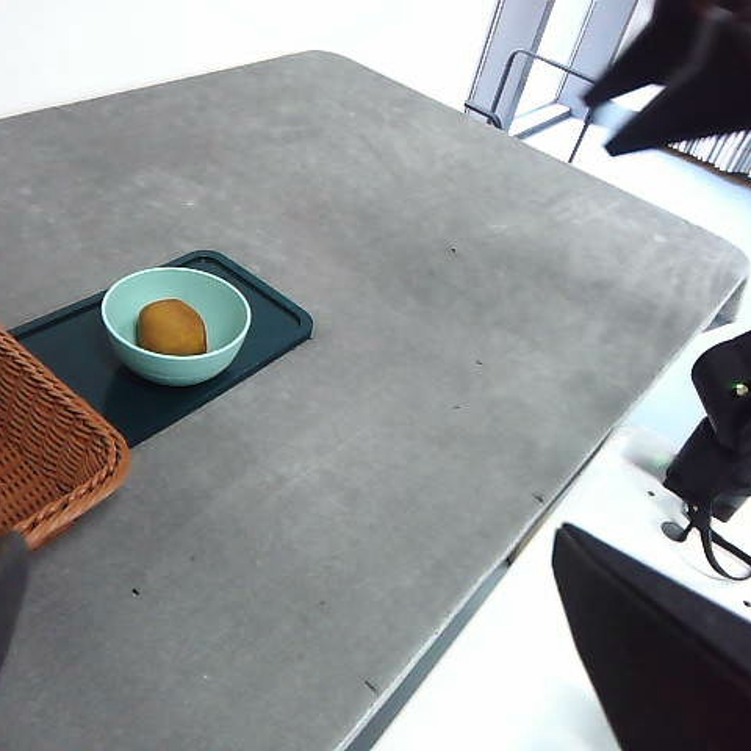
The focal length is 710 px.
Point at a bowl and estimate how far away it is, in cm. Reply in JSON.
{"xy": [224, 309], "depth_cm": 61.5}
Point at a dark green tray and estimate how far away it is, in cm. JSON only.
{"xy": [68, 337], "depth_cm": 62.1}
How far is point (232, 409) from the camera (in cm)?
59.0
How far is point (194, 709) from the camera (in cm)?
40.9
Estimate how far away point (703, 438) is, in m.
0.556
